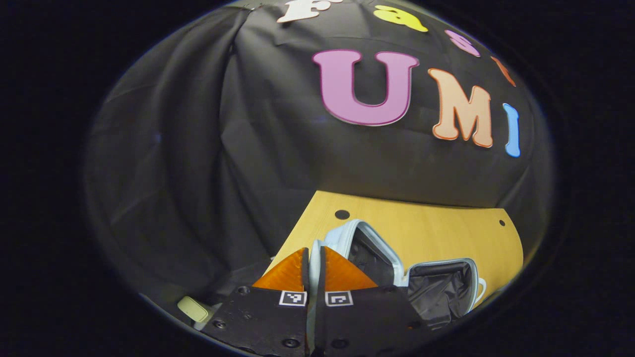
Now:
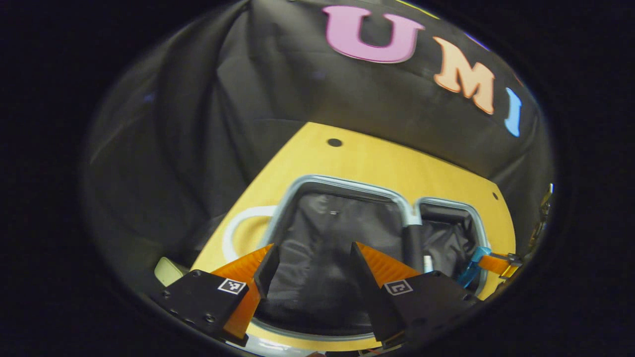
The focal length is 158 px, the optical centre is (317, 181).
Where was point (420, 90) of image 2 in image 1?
[419, 146]
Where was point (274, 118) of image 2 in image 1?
[284, 187]
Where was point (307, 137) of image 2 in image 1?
[317, 210]
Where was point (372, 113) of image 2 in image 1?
[375, 178]
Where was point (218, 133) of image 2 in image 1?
[232, 201]
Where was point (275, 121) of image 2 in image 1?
[285, 190]
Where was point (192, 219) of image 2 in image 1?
[212, 274]
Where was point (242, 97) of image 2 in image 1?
[252, 168]
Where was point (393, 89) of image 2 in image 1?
[391, 153]
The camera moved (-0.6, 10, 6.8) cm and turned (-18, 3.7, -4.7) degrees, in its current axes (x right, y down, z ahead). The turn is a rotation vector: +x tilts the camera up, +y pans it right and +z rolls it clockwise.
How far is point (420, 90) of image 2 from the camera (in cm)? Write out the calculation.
In image 1: (419, 146)
Lens distortion: too large to triangulate
Depth ≈ 36.1 cm
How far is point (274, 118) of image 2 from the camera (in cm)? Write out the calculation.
In image 1: (284, 187)
Lens distortion: too large to triangulate
Depth ≈ 59.8 cm
